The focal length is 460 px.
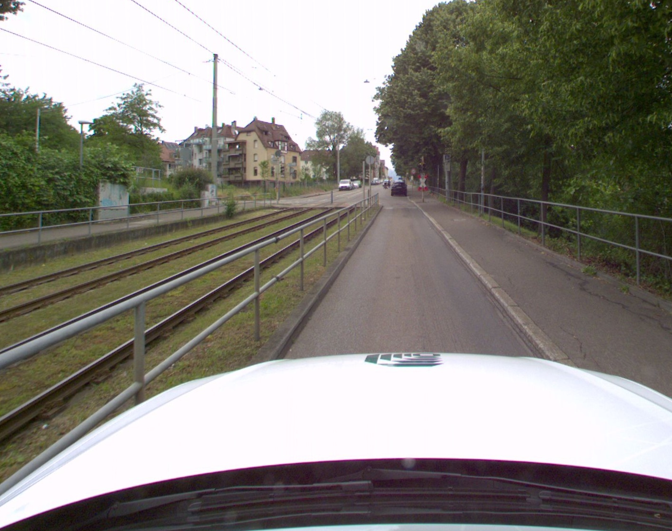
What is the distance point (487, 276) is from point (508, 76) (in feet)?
24.8

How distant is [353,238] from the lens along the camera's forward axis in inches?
481

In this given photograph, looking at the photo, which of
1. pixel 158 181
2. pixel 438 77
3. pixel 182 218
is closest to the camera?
pixel 438 77

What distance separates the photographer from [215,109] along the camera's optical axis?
108 feet

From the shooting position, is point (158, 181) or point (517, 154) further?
point (158, 181)

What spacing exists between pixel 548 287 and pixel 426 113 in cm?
1960

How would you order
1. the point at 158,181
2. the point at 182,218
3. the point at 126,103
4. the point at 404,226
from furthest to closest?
the point at 126,103 → the point at 158,181 → the point at 182,218 → the point at 404,226

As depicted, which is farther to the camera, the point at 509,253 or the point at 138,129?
the point at 138,129

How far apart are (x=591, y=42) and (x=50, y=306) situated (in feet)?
32.1

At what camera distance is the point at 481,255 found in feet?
29.8

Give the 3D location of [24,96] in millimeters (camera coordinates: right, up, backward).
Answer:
(-37439, 20514, -58906)

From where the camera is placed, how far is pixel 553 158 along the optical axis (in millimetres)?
11152

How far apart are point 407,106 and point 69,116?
54.5m

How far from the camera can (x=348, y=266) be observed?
8.78 m

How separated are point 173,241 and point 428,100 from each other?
14914mm

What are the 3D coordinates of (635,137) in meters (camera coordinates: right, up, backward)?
(4.60, 1.88, -6.32)

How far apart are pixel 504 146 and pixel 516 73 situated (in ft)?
7.54

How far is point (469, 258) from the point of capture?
8.91 meters

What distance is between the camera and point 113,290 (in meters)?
10.5

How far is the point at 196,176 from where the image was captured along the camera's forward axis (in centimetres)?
2939

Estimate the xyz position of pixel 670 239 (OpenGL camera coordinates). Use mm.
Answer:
(6159, 419, -7814)

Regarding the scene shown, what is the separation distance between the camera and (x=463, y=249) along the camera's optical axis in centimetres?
1001

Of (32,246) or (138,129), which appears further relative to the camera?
(138,129)
